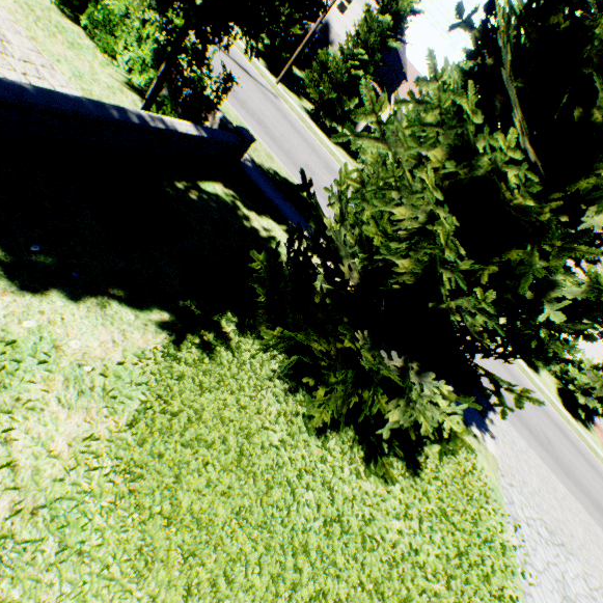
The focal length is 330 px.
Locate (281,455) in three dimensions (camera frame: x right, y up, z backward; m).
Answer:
(-0.25, -2.00, -4.32)

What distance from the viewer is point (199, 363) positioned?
4271mm

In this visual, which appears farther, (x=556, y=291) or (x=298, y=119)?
(x=298, y=119)

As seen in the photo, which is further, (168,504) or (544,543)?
(544,543)

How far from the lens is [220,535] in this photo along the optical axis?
10.7 feet

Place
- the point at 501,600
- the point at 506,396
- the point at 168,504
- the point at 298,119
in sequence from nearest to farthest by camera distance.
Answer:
the point at 168,504 < the point at 501,600 < the point at 506,396 < the point at 298,119

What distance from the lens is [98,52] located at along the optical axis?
780 centimetres

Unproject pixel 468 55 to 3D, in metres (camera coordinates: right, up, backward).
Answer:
(1.71, 2.52, -3.37)

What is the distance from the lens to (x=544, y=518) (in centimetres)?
892

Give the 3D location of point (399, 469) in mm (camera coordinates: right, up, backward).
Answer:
(1735, -2976, -5810)

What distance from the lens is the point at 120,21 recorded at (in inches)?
280

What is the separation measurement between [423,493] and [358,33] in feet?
82.9

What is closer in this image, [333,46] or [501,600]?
[501,600]

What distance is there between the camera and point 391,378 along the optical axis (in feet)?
14.8

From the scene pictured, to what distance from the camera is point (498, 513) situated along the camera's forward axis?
7.38 meters

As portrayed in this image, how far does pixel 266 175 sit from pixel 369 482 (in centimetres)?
856

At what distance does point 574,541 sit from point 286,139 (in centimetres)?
1765

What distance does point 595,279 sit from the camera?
68.2 feet

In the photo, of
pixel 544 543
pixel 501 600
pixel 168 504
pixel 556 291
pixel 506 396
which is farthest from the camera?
pixel 506 396

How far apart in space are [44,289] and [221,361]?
2.14 metres

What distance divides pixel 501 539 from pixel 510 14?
344 inches

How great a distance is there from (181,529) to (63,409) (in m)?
1.53

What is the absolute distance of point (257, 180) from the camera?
9.46 meters
